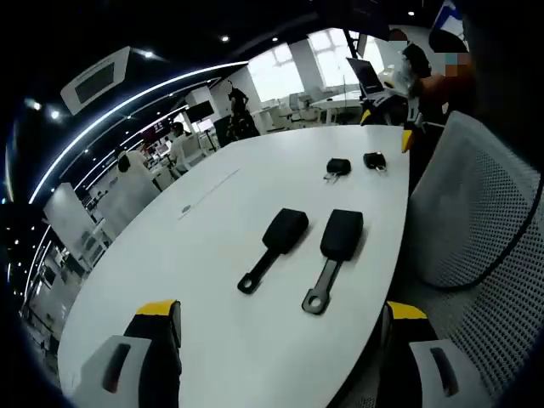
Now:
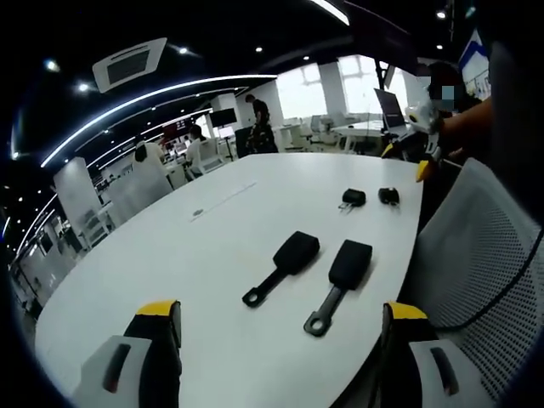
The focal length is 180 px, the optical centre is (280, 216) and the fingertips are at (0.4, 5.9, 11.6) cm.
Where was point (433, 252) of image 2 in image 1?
[427, 214]
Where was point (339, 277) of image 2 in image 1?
[332, 249]
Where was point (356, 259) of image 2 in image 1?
[347, 228]
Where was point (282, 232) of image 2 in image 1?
[269, 212]
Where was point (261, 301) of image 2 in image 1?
[256, 286]
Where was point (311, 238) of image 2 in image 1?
[298, 213]
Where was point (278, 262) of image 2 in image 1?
[268, 242]
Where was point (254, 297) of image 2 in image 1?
[249, 283]
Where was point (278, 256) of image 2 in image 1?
[267, 236]
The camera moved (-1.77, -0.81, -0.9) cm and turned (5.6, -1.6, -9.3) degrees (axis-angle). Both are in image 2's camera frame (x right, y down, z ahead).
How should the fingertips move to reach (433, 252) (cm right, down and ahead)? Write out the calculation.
In image 1: (427, 214)
Lens distortion: too large to triangulate
Depth ~ 20.7 cm
Right of the camera ~ 24.5 cm
Down from the camera ~ 5.9 cm
From the fingertips = (right, down, depth) - fingertips = (24.5, 5.9, 20.7) - (0.4, 5.9, 11.6) = (24.1, 0.0, 9.1) cm
Would the fingertips close on that exact spot? no
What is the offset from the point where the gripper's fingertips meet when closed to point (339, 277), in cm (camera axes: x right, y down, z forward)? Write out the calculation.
In image 1: (332, 249)
Lens distortion: small
With the camera's turn undone = (332, 249) rotated by (-5.6, 1.6, 9.3) degrees = (331, 277)
Shift in x = 331 - 339 = -8 px, too small to triangulate
Depth ~ 22.9 cm
Right of the camera ~ 8.2 cm
Down from the camera ~ 8.4 cm
From the fingertips = (right, down, depth) - fingertips = (8.2, 8.4, 22.9) - (0.4, 5.9, 11.6) = (7.8, 2.5, 11.3) cm
Would the fingertips close on that exact spot? no
